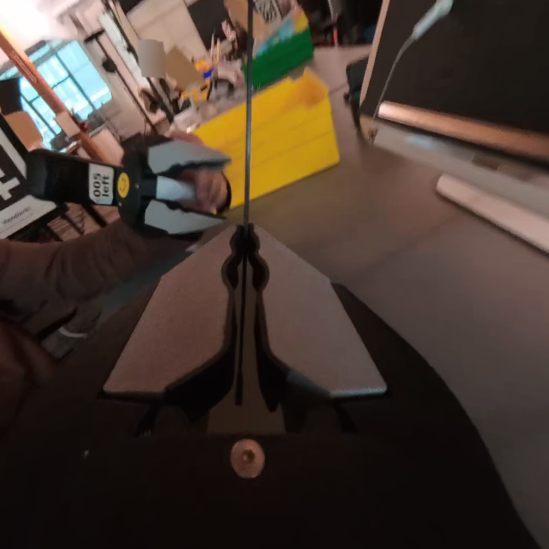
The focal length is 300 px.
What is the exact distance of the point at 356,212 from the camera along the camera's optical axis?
0.35 meters

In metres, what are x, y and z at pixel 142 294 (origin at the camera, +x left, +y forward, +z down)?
(0.041, 0.087, 0.006)

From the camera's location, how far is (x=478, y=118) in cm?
19.0

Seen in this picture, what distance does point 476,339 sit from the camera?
0.689ft

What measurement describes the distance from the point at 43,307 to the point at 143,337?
536 mm

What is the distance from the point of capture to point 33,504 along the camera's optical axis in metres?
0.04

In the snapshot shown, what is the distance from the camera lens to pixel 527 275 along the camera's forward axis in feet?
0.74

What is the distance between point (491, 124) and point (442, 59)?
0.226 ft

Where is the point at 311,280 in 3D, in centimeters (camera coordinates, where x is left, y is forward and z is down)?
(-1.1, 9.9, 0.1)

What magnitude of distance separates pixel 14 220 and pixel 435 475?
1.01 m

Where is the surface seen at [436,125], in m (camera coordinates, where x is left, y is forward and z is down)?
(-0.112, 0.216, -0.107)

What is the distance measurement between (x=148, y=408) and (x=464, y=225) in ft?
0.97

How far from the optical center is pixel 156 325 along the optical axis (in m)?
0.08

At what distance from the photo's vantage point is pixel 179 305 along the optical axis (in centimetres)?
8.5

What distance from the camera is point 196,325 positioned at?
0.08 meters

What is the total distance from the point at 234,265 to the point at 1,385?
1.571ft

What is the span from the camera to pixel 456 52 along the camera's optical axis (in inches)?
7.88

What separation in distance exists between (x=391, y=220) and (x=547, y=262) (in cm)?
12.3
